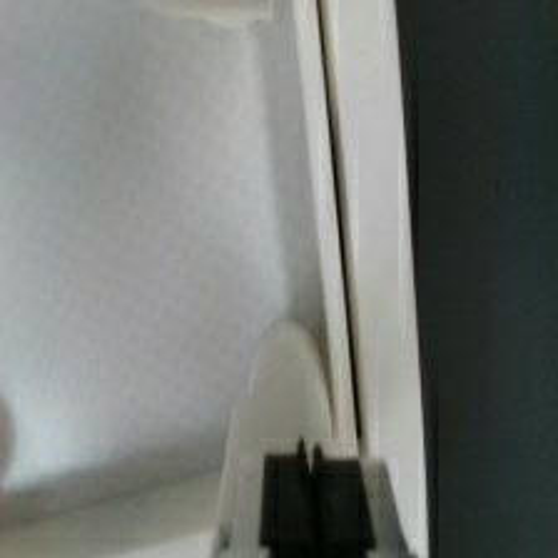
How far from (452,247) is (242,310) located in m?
0.092

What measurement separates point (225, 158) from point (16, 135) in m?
0.084

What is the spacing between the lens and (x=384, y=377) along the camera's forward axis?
0.154 metres

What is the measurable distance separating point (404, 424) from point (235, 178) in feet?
0.290

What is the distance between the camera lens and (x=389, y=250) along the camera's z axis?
139 mm

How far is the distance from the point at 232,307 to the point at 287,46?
0.066 metres

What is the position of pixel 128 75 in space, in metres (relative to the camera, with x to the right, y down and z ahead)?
(-0.061, -0.044, 0.155)

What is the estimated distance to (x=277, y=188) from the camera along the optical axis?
0.163m

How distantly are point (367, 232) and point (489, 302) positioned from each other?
0.076 meters

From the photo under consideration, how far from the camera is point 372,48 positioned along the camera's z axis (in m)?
0.131

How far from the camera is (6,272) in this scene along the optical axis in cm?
16.8

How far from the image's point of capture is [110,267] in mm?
168

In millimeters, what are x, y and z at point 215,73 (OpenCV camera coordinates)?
(-27, -44, 155)

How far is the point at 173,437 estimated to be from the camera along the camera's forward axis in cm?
18.2

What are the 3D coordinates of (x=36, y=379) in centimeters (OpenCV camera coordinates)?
(-11.0, 2.7, 17.7)

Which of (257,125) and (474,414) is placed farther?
(474,414)

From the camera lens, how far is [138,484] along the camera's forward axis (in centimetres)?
18.6

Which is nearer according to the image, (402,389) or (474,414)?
(402,389)

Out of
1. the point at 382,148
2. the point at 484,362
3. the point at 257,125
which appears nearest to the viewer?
the point at 382,148

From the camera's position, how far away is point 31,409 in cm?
17.9

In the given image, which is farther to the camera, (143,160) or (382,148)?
(143,160)

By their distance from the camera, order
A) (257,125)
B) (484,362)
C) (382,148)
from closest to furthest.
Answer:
(382,148) < (257,125) < (484,362)

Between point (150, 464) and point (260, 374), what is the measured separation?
0.204ft
